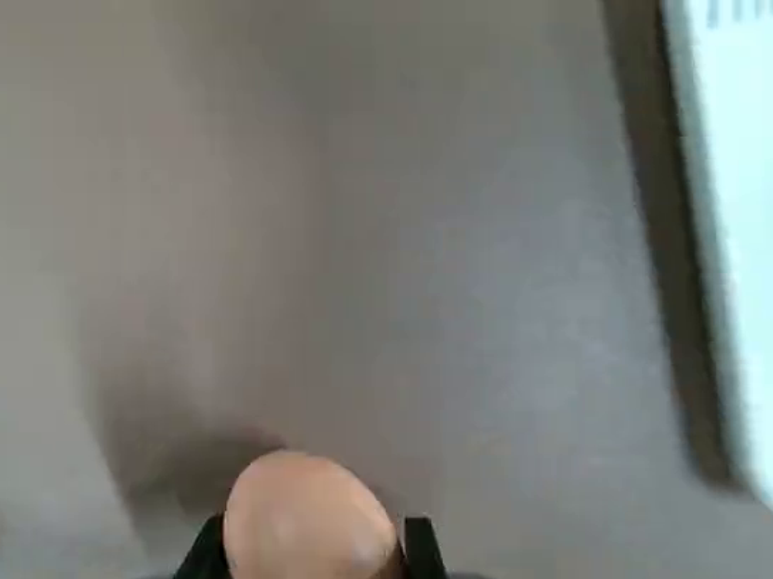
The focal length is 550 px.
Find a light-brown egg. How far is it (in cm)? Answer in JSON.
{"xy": [312, 559], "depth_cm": 12.4}
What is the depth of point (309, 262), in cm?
15.5
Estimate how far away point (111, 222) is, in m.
0.139
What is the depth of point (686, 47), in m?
0.179
